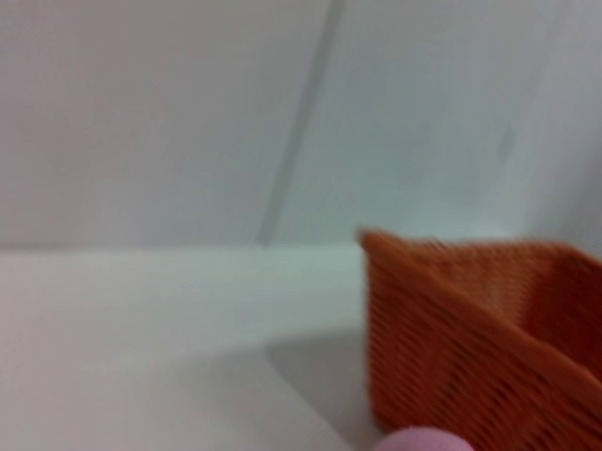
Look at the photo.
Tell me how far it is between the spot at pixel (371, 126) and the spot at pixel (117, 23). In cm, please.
16.5 cm.

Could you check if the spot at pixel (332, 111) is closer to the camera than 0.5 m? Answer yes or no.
Yes.

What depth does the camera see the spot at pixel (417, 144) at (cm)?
37.8 cm.

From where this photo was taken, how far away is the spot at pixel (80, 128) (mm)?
237 mm.

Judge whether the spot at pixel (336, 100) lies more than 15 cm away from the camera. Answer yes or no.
Yes.

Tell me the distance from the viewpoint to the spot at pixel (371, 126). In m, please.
0.343 m.

